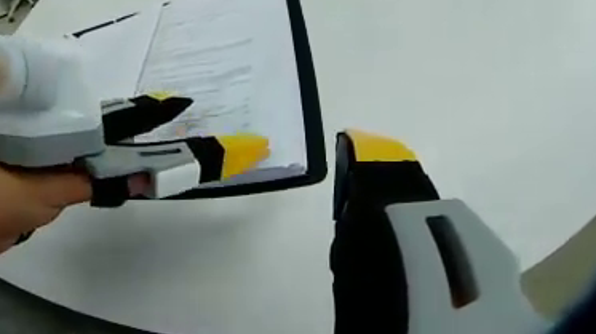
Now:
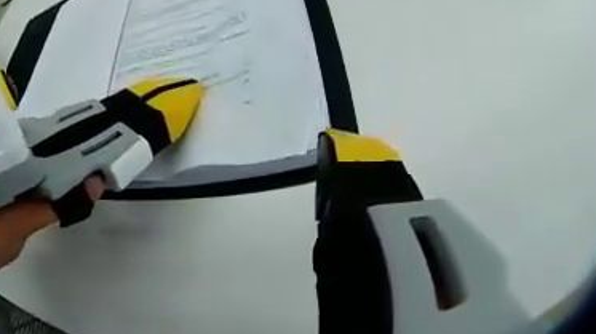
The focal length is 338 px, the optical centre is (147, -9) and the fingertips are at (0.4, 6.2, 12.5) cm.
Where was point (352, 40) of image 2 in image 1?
[328, 95]
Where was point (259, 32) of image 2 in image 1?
[259, 81]
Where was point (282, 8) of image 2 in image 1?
[278, 66]
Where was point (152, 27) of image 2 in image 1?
[170, 67]
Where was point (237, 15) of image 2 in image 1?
[243, 67]
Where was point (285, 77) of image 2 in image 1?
[275, 116]
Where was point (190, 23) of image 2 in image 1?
[203, 67]
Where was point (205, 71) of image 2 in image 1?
[213, 103]
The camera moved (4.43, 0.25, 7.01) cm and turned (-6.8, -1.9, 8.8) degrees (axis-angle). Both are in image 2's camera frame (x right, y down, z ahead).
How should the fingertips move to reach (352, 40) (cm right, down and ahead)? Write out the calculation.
Same point in image 1: (328, 95)
Lens distortion: too large to triangulate
Estimated depth ~ 18.6 cm
Right of the camera ~ 13.1 cm
Down from the camera ~ 3.1 cm
Offset = (right, down, depth) - fingertips = (13.1, 3.1, 18.6) - (0.4, 6.2, 12.5) = (12.7, -3.1, 6.1) cm
Between the fingers? no
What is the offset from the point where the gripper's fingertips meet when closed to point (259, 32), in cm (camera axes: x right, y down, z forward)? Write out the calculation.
Same point in image 1: (259, 81)
Lens distortion: too large to triangulate
Estimated depth ~ 23.3 cm
Right of the camera ~ 8.1 cm
Down from the camera ~ 3.0 cm
Offset = (right, down, depth) - fingertips = (8.1, 3.0, 23.3) - (0.4, 6.2, 12.5) = (7.7, -3.2, 10.8) cm
Between the fingers? no
